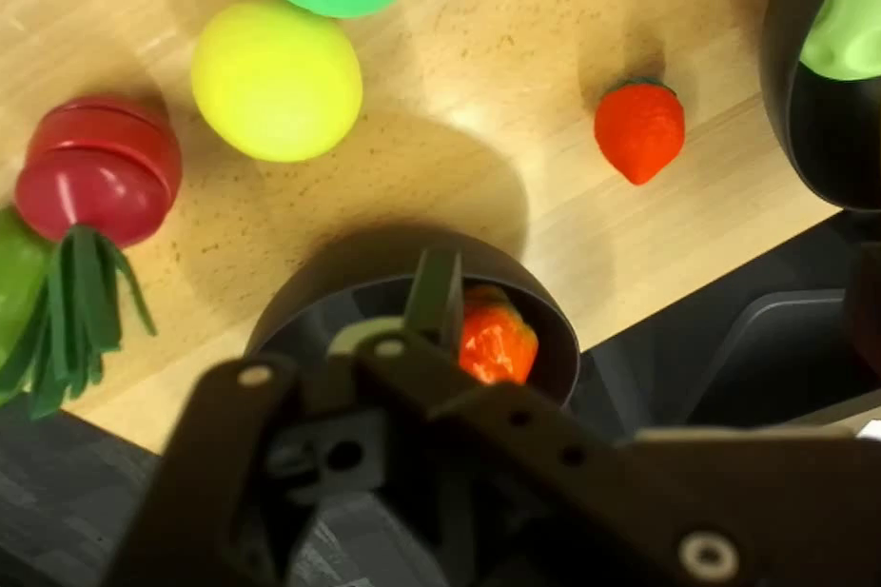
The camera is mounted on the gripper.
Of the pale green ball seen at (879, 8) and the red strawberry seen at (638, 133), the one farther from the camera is the red strawberry.
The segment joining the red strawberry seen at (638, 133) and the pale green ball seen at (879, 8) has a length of 10.7 cm.
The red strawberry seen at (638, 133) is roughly 4.4 cm across.
